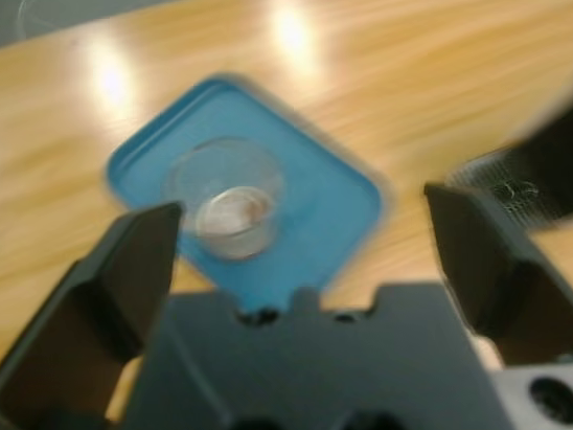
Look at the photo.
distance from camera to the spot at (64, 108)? 32.9 centimeters.
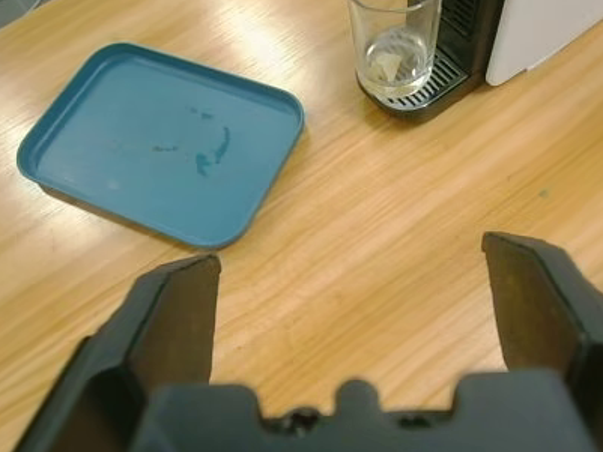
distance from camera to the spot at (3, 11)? 186.2 centimeters.
